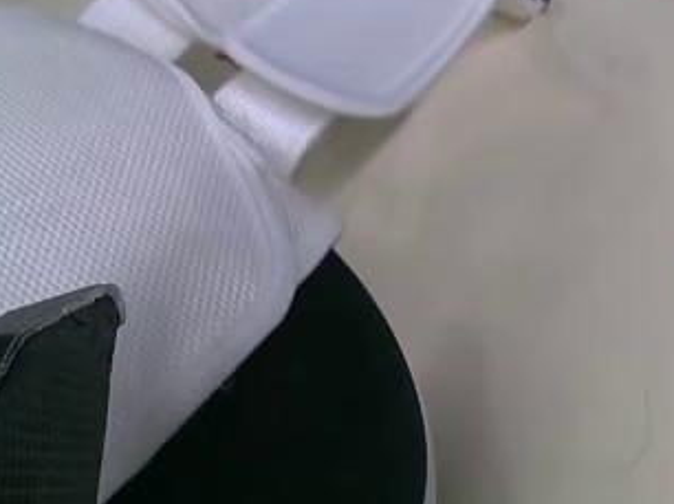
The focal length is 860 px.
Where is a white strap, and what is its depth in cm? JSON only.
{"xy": [276, 119], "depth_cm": 18.3}
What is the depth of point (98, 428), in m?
0.10
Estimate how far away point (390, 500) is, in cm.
15.0
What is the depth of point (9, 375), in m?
0.07
